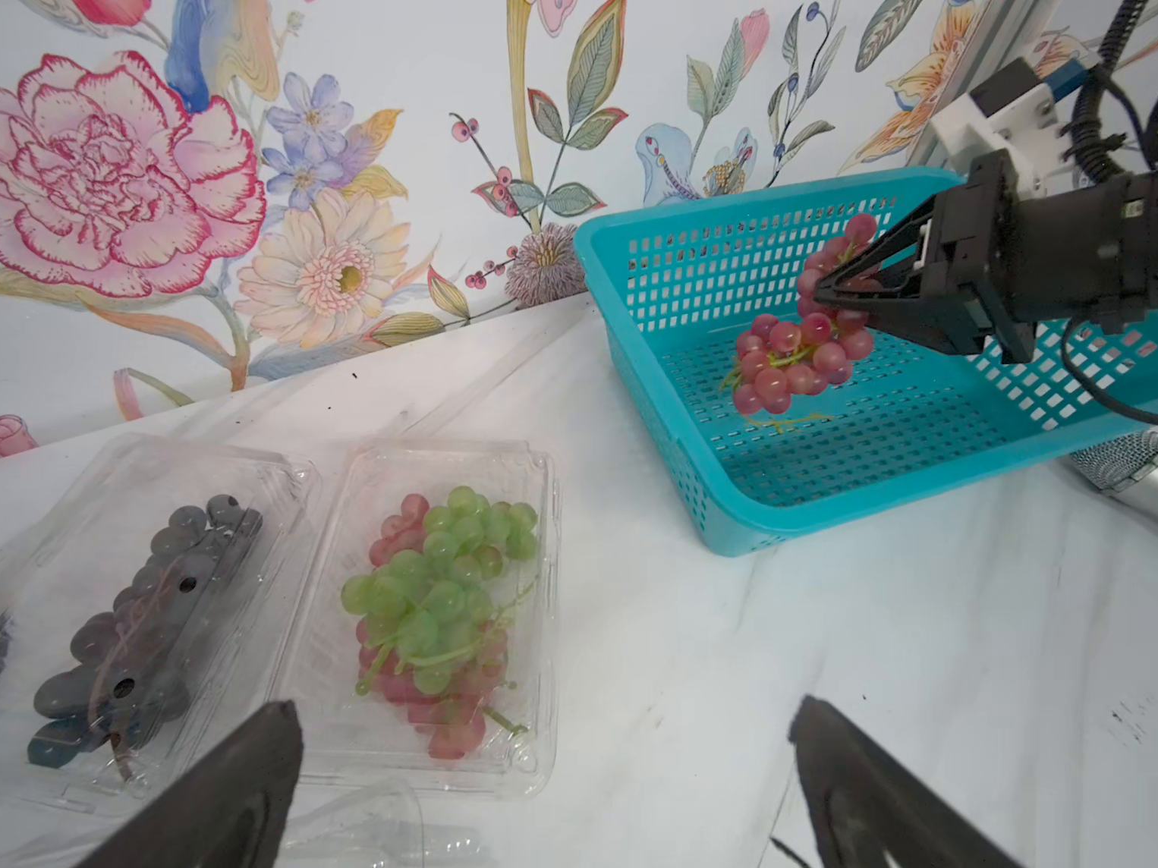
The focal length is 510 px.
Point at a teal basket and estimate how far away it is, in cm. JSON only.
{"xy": [931, 422], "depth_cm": 40.0}
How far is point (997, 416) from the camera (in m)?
0.400
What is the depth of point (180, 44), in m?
0.274
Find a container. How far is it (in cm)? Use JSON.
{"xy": [471, 737], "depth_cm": 25.6}
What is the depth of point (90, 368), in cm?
36.6
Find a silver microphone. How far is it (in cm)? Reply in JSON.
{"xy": [1139, 469], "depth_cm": 33.6}
